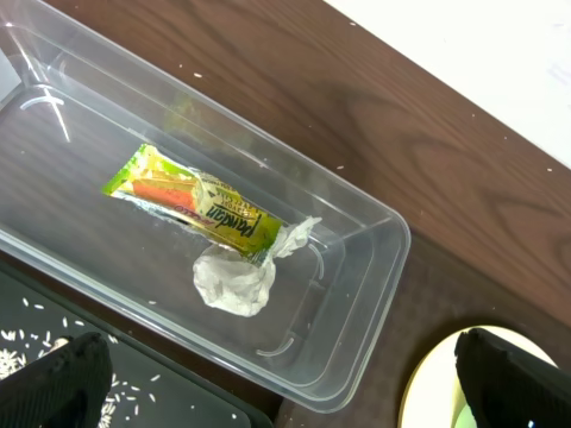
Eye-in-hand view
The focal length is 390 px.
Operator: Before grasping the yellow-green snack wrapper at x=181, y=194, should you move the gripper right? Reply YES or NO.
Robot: NO
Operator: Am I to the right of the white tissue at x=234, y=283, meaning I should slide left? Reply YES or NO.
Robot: YES
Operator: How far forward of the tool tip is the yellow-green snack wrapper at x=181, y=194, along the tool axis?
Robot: about 20.5 cm
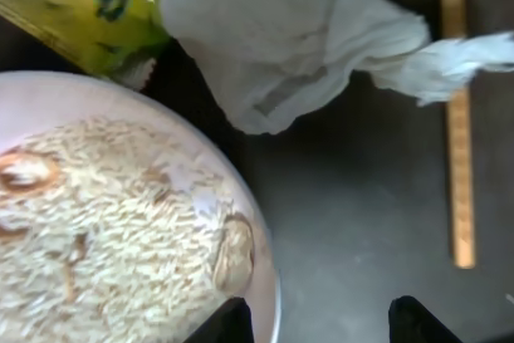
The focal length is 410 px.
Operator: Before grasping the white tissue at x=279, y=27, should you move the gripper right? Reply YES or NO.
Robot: NO
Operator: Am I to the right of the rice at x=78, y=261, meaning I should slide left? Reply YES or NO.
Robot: YES
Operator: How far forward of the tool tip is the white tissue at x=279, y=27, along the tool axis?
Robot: about 6.0 cm
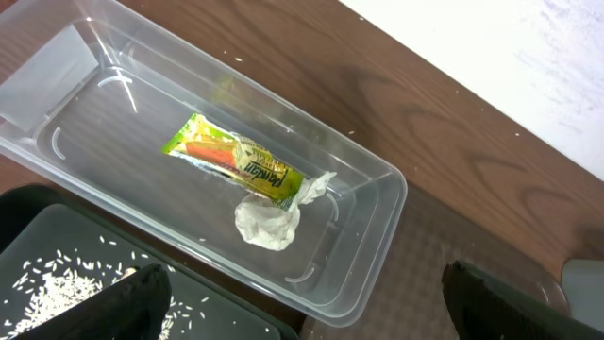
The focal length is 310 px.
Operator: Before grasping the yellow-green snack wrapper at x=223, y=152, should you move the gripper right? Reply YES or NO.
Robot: NO
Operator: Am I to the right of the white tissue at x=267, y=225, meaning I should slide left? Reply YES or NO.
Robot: YES
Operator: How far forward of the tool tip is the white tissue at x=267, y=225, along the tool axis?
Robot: about 16.4 cm
